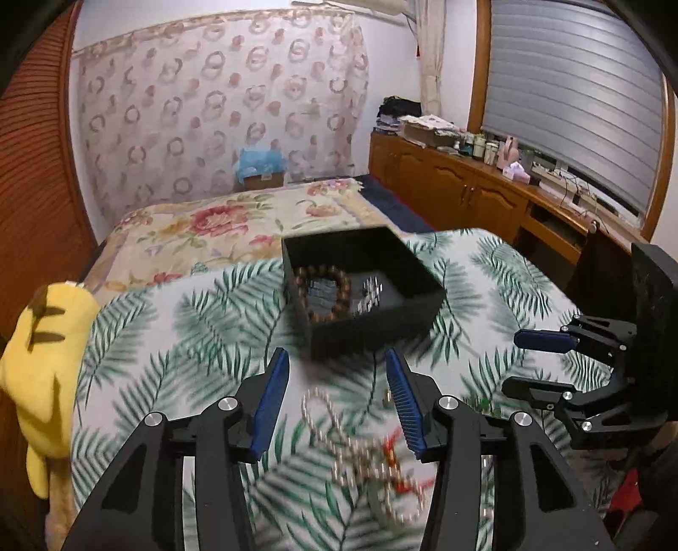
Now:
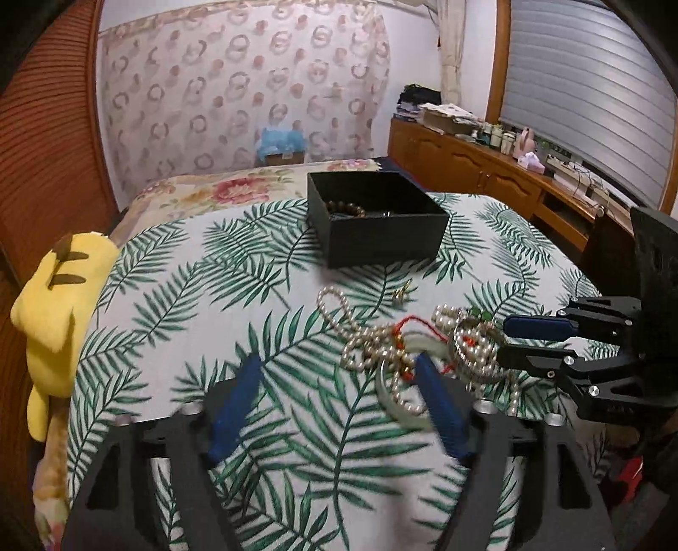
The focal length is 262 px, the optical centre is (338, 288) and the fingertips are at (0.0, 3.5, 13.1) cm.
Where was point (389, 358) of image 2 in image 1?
[381, 477]
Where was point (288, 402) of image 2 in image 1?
[283, 520]
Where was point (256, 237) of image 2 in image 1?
[229, 319]
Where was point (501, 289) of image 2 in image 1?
[500, 361]
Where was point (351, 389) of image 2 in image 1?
[343, 504]
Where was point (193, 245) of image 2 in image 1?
[163, 327]
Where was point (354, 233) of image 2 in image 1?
[338, 325]
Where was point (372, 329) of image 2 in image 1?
[362, 444]
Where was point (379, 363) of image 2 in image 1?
[372, 480]
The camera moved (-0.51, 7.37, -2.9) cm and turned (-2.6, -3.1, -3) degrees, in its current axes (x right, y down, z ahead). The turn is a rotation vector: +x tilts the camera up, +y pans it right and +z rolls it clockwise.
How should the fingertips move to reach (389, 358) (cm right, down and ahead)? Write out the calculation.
Match in image 1: (381, 477)
Lens distortion: too large to triangulate
Depth by eye ≈ 17.6 cm
Right of the camera ≈ 3.5 cm
Down from the camera ≈ 4.9 cm
Offset = (right, down, depth) - fingertips = (3.5, 4.9, 17.6) - (0.0, 3.5, 13.1) = (3.5, 1.4, 4.5) cm
Between the fingers? no
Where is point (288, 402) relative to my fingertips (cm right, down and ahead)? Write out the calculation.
Match in image 1: (283, 520)
Lens distortion: too large to triangulate
Depth by eye ≈ 15.9 cm
Right of the camera ≈ -3.3 cm
Down from the camera ≈ 7.5 cm
Offset = (right, down, depth) - fingertips = (-3.3, 7.5, 15.9) - (0.0, 3.5, 13.1) = (-3.3, 4.0, 2.8) cm
Between the fingers? no
